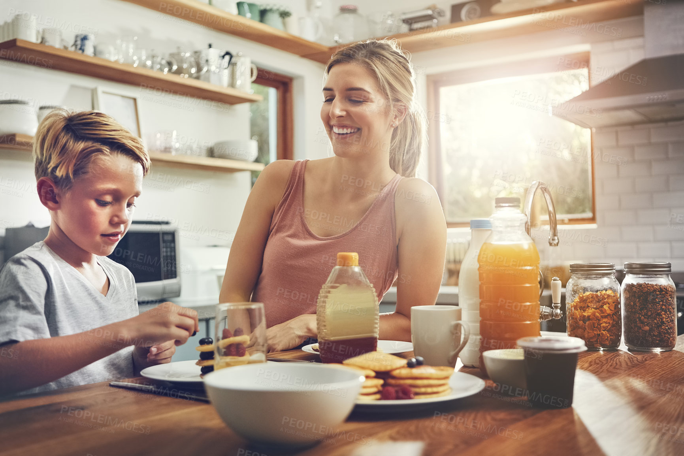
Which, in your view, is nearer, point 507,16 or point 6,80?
point 6,80

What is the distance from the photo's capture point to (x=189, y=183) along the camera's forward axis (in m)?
3.46

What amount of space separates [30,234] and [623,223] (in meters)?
3.17

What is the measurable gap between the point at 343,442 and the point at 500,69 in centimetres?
375

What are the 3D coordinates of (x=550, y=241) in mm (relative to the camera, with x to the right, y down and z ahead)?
(396, 26, 1112)

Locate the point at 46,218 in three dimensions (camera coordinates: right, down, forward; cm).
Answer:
(-139, -4, 276)

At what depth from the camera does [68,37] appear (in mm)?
2852

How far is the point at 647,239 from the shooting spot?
3.44 meters

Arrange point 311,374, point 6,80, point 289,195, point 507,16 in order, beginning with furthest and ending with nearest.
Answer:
point 507,16 > point 6,80 > point 289,195 > point 311,374

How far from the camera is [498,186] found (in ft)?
13.0

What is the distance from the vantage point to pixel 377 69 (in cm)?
159

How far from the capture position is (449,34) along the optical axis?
3.79 metres

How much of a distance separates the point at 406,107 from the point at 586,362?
35.5 inches

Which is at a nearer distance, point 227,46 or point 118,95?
point 118,95

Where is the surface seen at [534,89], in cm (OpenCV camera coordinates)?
(127, -91, 388)

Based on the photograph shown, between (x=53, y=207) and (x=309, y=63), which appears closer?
(x=53, y=207)

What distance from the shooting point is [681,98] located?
2900 millimetres

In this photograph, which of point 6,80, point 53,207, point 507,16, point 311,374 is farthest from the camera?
point 507,16

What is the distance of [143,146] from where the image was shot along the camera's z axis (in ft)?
4.60

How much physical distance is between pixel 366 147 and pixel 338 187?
140 millimetres

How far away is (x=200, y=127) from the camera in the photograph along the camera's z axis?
3533 millimetres

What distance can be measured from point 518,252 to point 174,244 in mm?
2239

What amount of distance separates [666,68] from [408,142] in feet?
6.97
